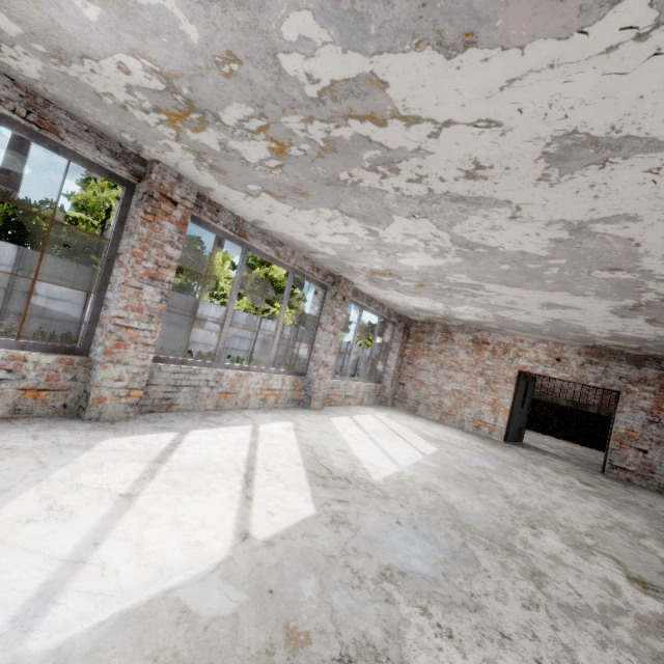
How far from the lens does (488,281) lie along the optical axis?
219 inches

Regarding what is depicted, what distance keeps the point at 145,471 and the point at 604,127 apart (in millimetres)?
4332

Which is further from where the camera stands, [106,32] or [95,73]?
[95,73]

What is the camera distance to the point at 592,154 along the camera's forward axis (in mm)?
2252

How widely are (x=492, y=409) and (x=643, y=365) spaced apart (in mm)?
3824

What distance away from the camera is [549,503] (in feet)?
16.5

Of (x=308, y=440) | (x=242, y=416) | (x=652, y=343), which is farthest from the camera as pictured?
(x=652, y=343)

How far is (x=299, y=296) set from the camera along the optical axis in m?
37.3

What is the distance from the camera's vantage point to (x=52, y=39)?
243cm

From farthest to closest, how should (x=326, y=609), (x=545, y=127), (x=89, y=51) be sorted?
(x=89, y=51), (x=545, y=127), (x=326, y=609)

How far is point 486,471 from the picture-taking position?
6.01 m

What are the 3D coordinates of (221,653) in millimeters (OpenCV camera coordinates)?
(-516, 1501, 1552)

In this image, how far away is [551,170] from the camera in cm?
251

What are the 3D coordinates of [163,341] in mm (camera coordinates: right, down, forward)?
(-10172, 595, 20031)

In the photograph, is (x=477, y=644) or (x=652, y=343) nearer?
(x=477, y=644)

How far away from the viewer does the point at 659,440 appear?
26.8ft

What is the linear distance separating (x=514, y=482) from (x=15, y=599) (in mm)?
6350

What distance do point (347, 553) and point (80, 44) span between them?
4252 mm

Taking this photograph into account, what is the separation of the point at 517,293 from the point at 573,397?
12778 millimetres

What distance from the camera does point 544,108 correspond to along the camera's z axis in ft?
6.54

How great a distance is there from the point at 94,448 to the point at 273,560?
2193 millimetres

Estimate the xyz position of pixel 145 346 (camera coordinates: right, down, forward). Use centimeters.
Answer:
(-239, 18, 426)

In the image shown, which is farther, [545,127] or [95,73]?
[95,73]
